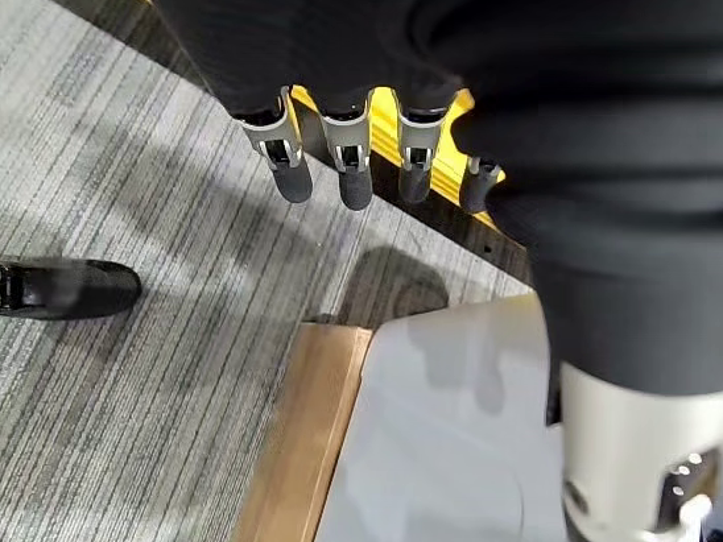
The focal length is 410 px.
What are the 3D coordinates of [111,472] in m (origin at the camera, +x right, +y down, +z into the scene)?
(-0.277, 0.225, 0.462)

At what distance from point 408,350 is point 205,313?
0.295 meters

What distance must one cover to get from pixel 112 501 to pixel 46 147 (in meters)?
0.400

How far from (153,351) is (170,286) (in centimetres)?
7.8

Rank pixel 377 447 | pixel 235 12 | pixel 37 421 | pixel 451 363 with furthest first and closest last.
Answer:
pixel 37 421 > pixel 377 447 > pixel 451 363 > pixel 235 12

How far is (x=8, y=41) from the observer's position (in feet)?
1.557

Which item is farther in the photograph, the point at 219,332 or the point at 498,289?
the point at 498,289

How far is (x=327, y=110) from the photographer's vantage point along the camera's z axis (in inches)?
5.39

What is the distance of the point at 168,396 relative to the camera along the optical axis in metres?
0.492

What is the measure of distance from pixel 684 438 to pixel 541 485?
155mm

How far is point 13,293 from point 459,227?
617 millimetres

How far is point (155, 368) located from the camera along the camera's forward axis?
1.607 ft

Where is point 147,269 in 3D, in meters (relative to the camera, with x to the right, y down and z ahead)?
(-0.252, -0.001, 0.498)

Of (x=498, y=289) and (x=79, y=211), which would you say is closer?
(x=79, y=211)

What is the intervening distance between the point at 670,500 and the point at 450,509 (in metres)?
0.195

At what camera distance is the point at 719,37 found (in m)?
0.039

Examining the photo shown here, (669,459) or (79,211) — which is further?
(79,211)

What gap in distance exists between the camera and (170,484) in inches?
19.05

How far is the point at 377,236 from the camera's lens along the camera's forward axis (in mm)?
646

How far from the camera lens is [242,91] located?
99mm

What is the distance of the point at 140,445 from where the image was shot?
1.561ft

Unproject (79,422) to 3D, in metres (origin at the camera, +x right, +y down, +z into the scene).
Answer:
(-0.306, 0.166, 0.457)

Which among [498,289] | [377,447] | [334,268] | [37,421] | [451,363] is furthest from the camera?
[498,289]
